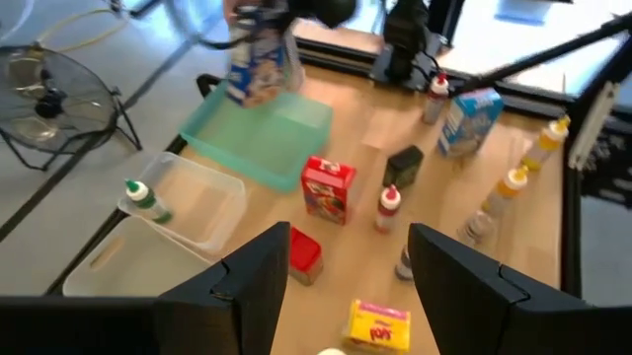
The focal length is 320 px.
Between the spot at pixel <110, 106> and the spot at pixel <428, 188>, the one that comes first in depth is the spot at pixel <428, 188>.
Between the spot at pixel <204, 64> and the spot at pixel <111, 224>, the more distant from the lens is the spot at pixel <204, 64>.
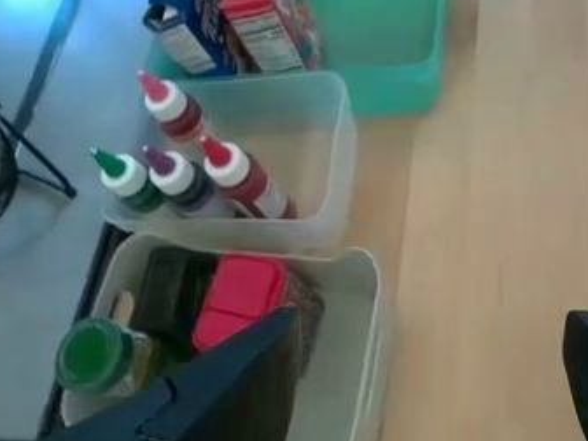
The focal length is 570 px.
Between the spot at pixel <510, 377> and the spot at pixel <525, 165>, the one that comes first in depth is the spot at pixel <510, 377>.
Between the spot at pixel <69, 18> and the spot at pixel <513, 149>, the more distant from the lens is the spot at pixel <69, 18>.
